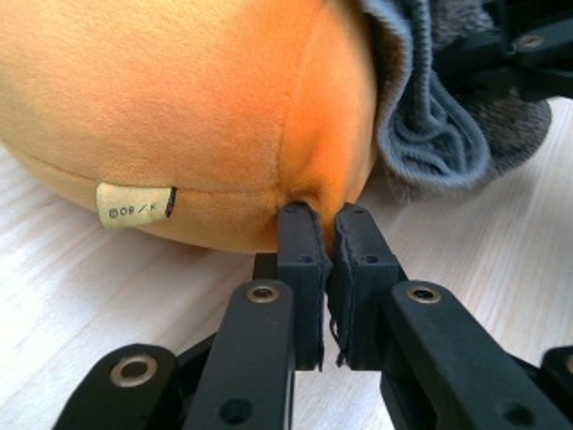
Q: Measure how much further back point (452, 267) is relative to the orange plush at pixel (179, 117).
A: Approximately 7.6 centimetres
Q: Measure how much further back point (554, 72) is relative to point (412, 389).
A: Approximately 3.8 centimetres
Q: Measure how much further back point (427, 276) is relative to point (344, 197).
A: Approximately 6.4 centimetres
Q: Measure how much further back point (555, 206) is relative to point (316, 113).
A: Approximately 11.1 centimetres
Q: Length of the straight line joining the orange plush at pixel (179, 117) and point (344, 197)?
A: Approximately 4.5 centimetres
